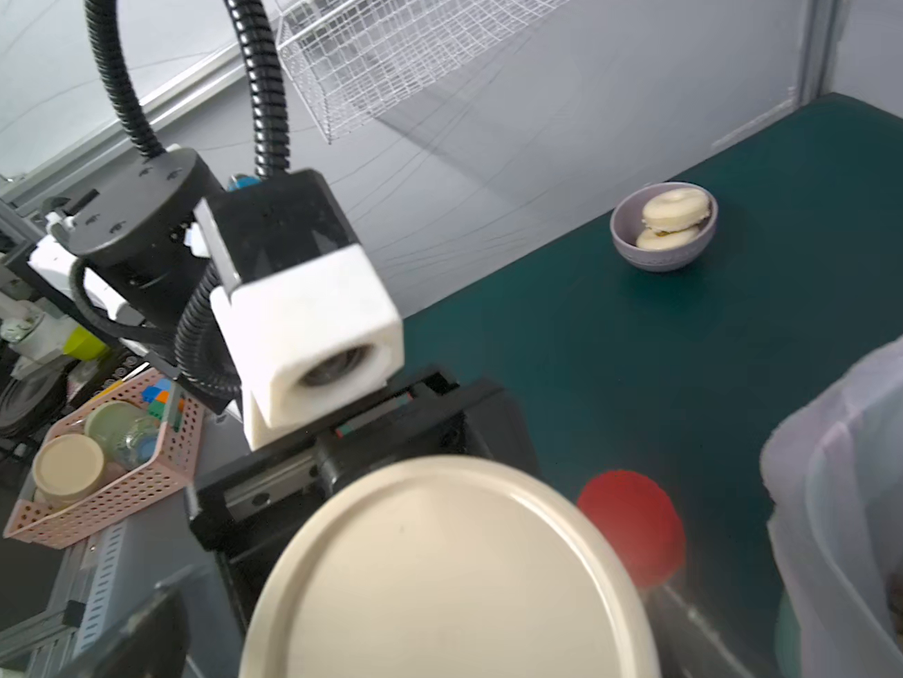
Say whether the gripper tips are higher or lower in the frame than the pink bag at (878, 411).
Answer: Lower
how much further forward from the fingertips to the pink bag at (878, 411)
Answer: 0.10 m
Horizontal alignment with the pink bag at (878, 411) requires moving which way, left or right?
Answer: Right
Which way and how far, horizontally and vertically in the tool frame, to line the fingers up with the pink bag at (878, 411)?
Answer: 0.19 m right and 0.02 m down
